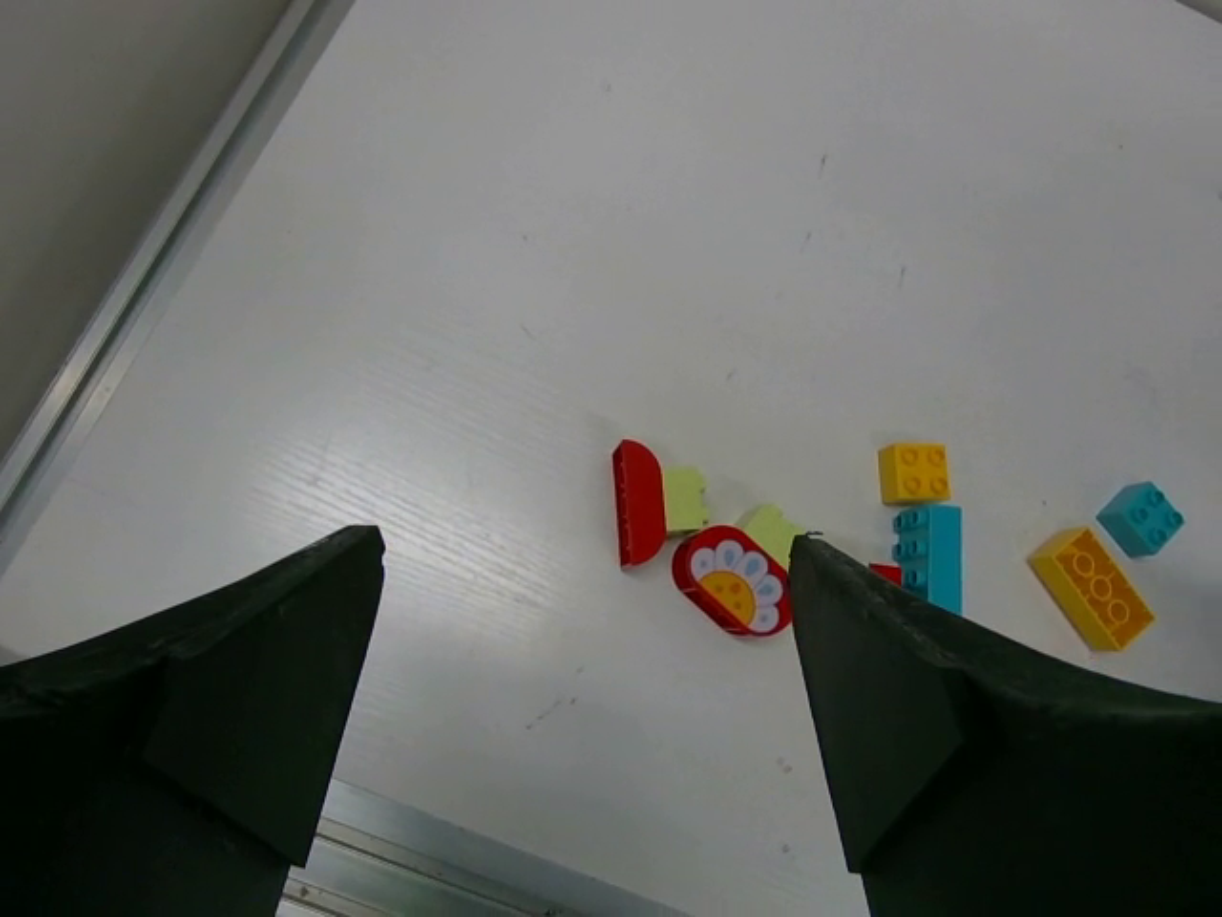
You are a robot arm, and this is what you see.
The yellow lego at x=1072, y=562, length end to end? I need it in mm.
70 millimetres
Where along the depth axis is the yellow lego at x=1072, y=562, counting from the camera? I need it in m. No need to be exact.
0.42 metres
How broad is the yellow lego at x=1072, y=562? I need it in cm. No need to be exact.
4 centimetres
